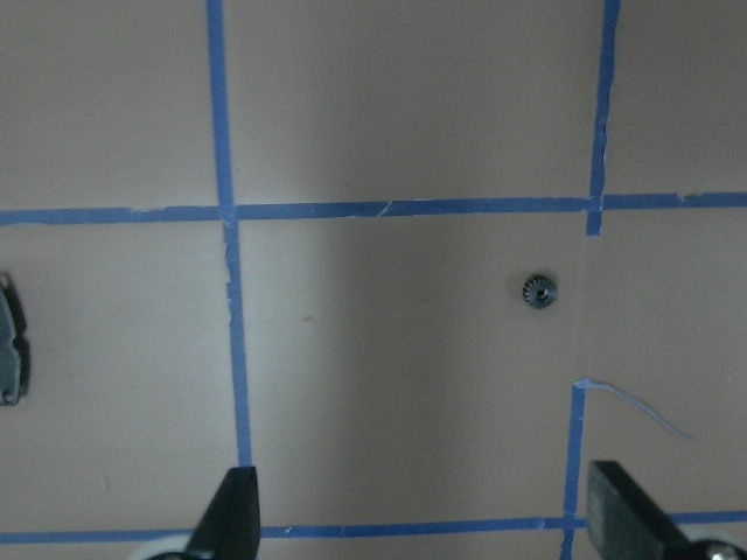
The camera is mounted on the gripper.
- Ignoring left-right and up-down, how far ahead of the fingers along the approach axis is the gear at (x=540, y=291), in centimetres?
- 21.3 centimetres along the approach axis.
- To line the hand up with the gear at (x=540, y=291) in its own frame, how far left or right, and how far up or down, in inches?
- Move 3.8 inches to the right and 1.1 inches up.
